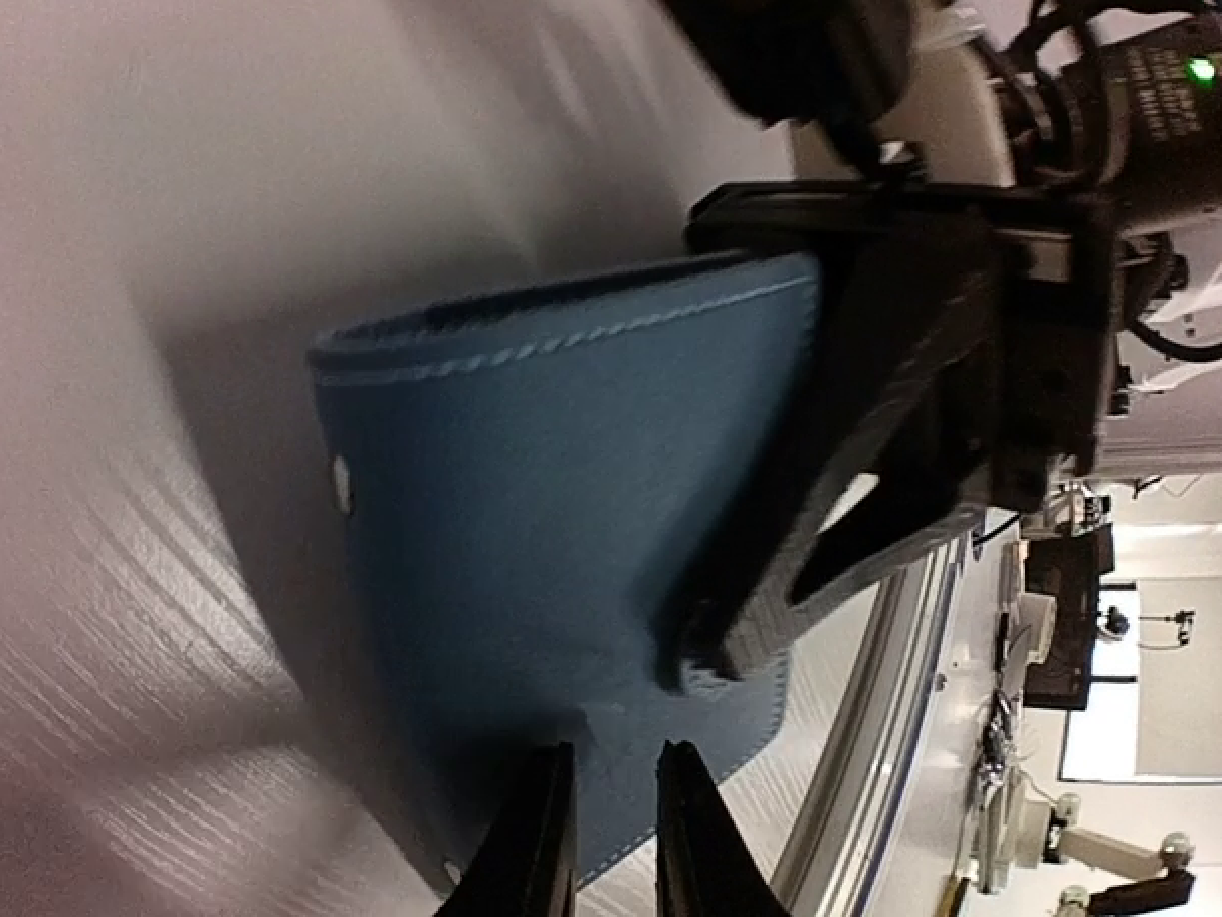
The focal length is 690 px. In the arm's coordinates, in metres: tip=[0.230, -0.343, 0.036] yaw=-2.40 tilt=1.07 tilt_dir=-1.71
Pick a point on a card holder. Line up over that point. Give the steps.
Card holder: pixel (535, 497)
Spot straight below the gripper: (594, 773)
Gap right in the picture ≈ -0.023 m
Gap up in the picture ≈ 0.041 m
Picture right, in the arm's axes = (cos(yaw), sin(yaw)) = (cos(-2.40), sin(-2.40)) = (-0.737, -0.675)
Picture up, in the arm's axes = (-sin(yaw), cos(yaw)) = (0.675, -0.737)
Move = gap right × picture right + gap up × picture up = -0.023 × (-0.737, -0.675) + 0.041 × (0.675, -0.737) = (0.045, -0.015) m
Target = tip + move = (0.230, -0.343) + (0.045, -0.015) = (0.275, -0.358) m
Distance to move = √(0.045² + (-0.015)²) = 0.047 m
Lined up before the move (within 0.02 m)? 0.047 ≥ 0.02, so no
